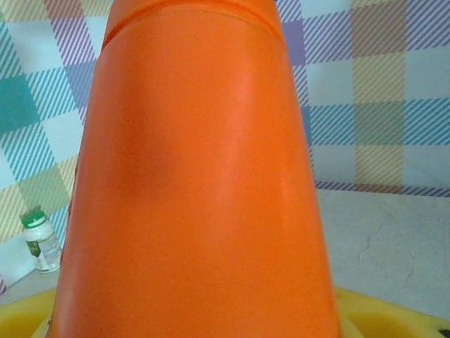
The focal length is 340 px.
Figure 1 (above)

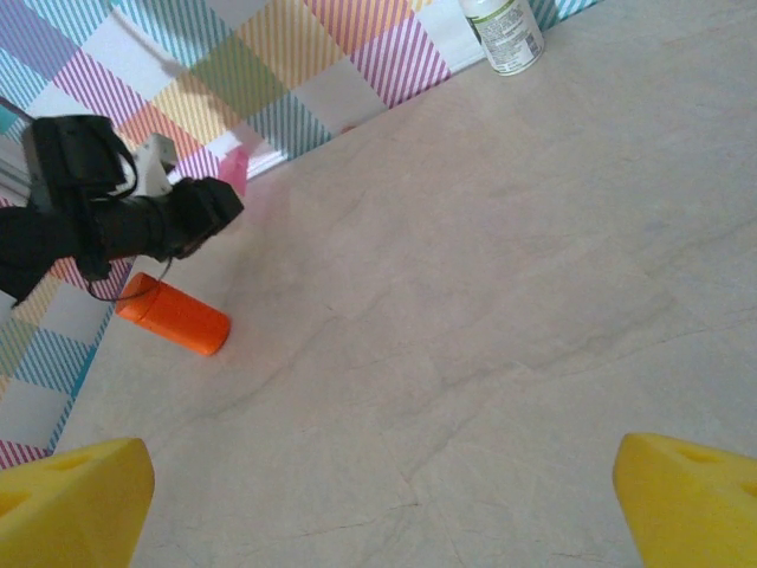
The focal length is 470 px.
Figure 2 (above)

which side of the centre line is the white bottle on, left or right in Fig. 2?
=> right
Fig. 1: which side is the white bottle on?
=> left
